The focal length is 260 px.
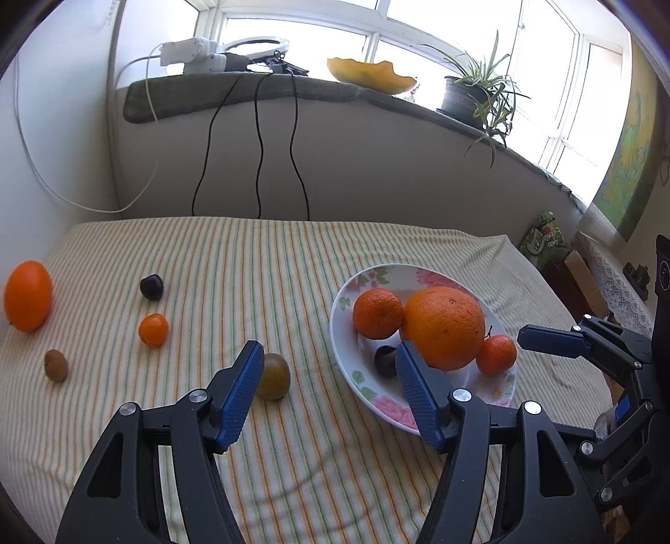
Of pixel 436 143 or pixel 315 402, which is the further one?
pixel 436 143

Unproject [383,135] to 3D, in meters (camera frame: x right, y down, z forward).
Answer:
(0.099, -0.267, 0.423)

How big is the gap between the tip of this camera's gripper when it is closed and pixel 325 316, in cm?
10.1

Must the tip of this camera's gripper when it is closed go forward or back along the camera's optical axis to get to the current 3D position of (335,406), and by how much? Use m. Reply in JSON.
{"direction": "forward", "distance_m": 0.038}

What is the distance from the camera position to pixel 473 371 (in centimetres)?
19.5

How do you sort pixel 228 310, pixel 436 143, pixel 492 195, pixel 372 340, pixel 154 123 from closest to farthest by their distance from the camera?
pixel 372 340
pixel 228 310
pixel 154 123
pixel 436 143
pixel 492 195

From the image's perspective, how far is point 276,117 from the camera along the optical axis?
35.7cm

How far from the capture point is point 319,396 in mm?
173

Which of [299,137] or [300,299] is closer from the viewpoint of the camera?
[300,299]

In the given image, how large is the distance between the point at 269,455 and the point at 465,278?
12.41 inches

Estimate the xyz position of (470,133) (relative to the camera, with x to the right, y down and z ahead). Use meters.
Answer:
(0.308, -0.318, 0.442)

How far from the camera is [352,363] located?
0.169 m

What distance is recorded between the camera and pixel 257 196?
44.2 centimetres

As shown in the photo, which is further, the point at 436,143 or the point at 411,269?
the point at 436,143

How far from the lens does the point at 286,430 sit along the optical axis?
0.148m

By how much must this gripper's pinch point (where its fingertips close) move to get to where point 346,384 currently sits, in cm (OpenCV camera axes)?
(1.2, 4.6, 5.3)

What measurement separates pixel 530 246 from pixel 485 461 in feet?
3.090

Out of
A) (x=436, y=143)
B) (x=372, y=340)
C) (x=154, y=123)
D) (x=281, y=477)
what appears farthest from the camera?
(x=436, y=143)

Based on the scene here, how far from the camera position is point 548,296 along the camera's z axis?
0.334 meters

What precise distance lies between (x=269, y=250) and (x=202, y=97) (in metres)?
0.298

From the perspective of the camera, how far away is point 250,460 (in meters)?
0.127

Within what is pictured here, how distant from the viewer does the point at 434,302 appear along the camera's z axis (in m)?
0.182

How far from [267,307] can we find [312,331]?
0.046 meters

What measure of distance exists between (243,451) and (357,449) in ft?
0.246

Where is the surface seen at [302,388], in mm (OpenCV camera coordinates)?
(-20, 81, 176)

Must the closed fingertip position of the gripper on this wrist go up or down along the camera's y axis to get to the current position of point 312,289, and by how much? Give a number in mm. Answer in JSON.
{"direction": "up", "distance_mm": 24}

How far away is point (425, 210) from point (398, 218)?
7.2 cm
